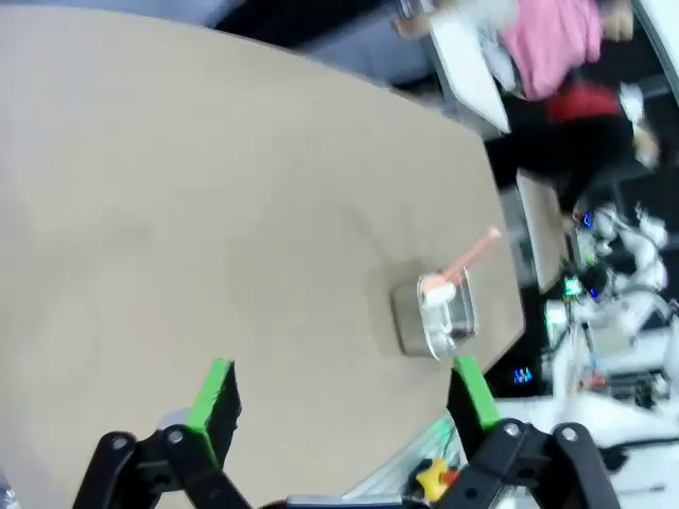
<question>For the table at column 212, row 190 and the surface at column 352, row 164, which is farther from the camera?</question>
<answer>the surface at column 352, row 164</answer>
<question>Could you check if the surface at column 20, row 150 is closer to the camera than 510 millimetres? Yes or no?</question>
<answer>yes</answer>
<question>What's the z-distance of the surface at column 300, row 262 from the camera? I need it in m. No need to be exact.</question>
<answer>0.44 metres</answer>
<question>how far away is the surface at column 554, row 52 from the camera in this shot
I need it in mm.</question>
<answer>1524 millimetres</answer>
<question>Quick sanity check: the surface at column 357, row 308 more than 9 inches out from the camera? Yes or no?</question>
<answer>yes</answer>
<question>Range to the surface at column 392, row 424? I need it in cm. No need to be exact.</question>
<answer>51 centimetres</answer>
